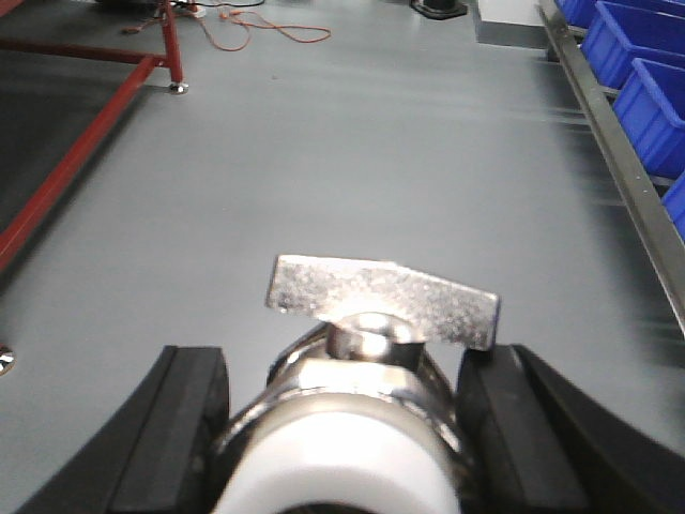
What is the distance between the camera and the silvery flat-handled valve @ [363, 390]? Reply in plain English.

I'd say 9.8 centimetres.

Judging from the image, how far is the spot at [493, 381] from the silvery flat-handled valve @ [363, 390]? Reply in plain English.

Estimated: 2.8 centimetres.

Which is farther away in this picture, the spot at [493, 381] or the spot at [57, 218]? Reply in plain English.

The spot at [57, 218] is deeper.

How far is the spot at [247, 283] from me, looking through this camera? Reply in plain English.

About 153.6 centimetres.

